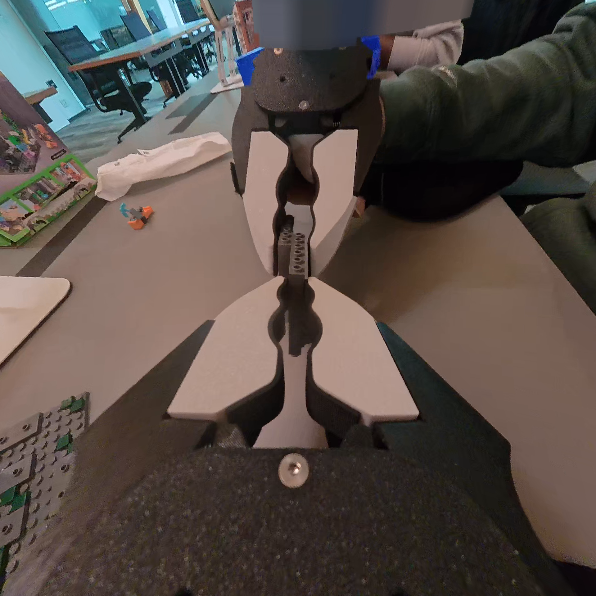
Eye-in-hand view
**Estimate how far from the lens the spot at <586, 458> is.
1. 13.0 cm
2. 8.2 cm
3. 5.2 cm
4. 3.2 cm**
1.

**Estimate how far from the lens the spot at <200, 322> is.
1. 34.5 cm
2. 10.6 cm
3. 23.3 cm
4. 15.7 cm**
3.

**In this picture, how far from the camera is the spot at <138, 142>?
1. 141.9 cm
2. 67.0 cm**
2.

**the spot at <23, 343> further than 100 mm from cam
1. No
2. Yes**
2.

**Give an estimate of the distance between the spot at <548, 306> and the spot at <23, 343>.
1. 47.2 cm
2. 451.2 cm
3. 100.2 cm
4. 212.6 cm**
1.

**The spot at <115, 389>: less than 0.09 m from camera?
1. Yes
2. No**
2.

